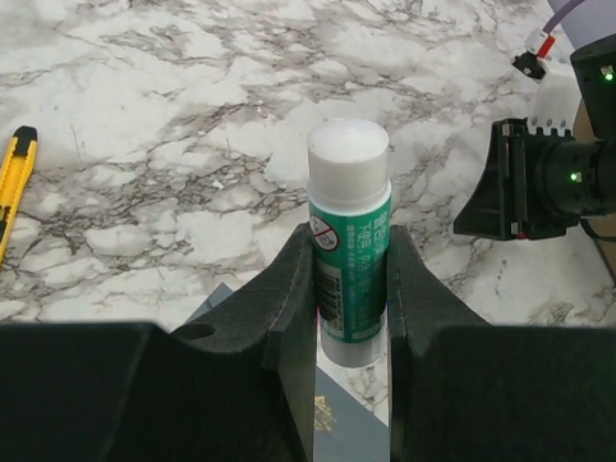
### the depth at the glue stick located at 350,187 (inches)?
The depth is 4.2 inches.

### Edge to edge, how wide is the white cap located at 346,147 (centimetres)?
My estimate is 1.7 centimetres.

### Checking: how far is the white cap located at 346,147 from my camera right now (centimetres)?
About 10.5 centimetres from the camera.

